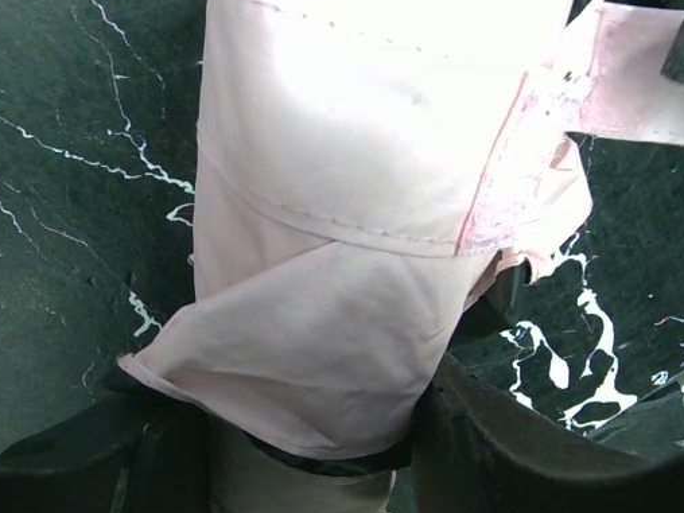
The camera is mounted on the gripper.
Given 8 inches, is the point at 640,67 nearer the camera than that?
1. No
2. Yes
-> 2
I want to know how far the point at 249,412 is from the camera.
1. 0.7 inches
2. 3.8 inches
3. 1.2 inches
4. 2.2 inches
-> 2
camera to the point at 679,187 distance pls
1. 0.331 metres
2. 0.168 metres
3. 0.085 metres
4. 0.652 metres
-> 2
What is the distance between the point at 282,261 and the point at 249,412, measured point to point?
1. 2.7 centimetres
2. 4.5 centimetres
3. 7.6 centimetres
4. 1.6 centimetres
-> 1
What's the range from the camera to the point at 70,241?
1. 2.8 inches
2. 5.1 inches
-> 2
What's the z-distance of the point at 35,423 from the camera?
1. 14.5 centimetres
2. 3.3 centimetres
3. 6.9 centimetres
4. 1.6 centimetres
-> 1
